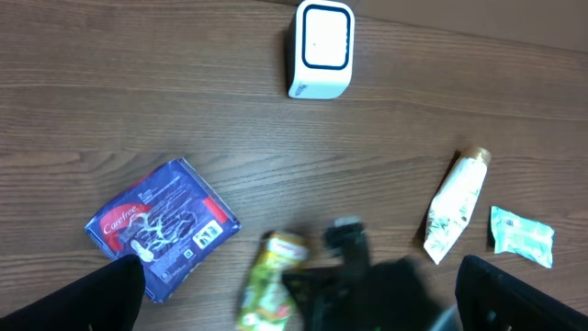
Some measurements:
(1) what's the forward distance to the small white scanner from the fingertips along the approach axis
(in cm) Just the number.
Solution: 38.4
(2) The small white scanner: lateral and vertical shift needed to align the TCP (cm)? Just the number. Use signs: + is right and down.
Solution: (+3.2, -4.4)
